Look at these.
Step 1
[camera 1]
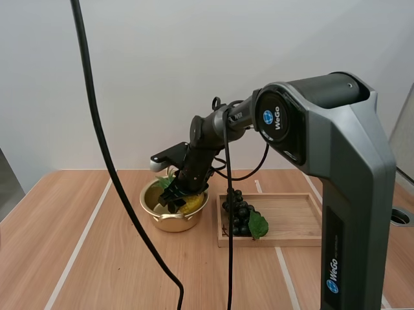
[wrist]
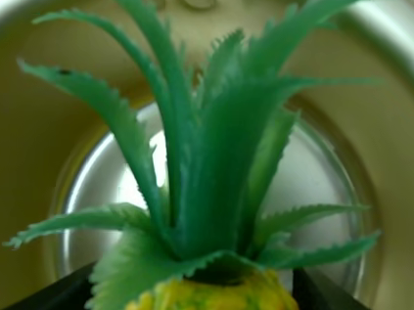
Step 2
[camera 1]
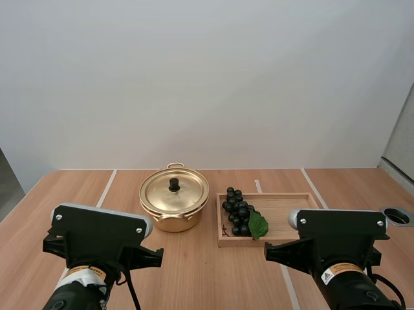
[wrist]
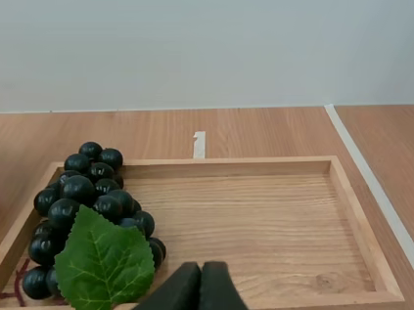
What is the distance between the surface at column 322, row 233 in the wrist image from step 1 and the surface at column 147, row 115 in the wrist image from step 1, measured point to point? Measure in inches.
3.5 inches.
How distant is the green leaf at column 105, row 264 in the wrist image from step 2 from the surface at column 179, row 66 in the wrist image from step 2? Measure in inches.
11.7 inches.
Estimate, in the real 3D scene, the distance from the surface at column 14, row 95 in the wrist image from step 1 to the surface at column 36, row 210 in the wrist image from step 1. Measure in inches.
2.0 inches.
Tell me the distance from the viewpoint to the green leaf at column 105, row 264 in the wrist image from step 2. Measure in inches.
8.7 inches.
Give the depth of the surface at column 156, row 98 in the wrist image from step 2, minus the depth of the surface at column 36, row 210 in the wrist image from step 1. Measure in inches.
13.1 inches.
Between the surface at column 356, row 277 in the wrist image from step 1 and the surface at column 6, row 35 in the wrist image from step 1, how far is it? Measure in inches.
5.6 inches.
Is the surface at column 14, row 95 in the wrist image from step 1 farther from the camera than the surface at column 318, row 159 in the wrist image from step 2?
No.
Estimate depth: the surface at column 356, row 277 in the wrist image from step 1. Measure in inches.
5.7 inches.
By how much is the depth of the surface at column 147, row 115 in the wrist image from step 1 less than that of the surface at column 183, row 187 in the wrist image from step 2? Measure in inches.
7.0 inches.
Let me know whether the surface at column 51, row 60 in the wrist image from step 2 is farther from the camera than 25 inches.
No.
